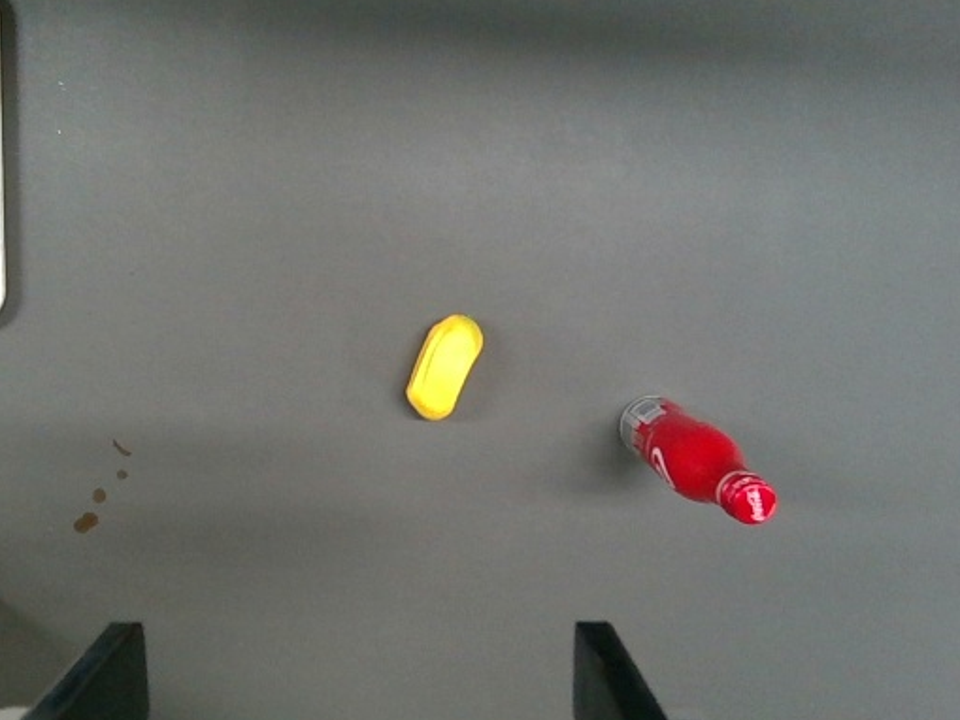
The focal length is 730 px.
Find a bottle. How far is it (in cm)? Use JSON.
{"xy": [696, 457], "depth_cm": 47.3}
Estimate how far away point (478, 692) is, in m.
0.644
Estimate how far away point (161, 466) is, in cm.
60.0
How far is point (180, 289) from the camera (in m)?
0.574
